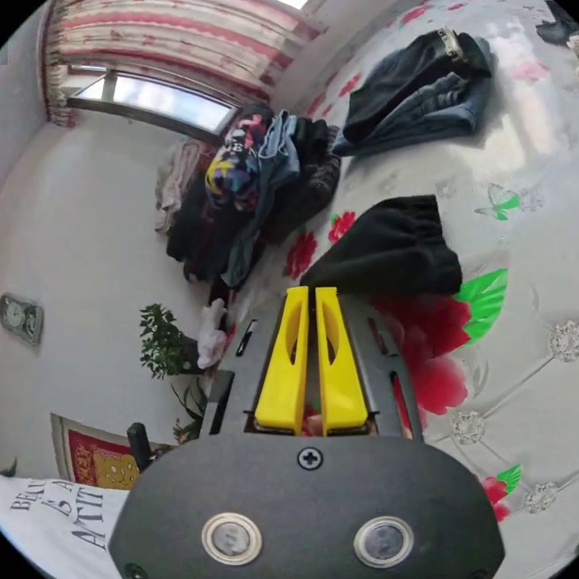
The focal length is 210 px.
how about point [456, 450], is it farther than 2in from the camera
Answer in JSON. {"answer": true}
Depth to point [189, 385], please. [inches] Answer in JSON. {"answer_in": 50.8}
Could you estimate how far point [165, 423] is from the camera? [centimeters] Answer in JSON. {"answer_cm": 119.1}
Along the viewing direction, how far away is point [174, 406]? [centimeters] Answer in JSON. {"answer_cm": 124.6}
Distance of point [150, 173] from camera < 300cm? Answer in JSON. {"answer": true}
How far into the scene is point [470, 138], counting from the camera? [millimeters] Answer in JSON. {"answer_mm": 186}
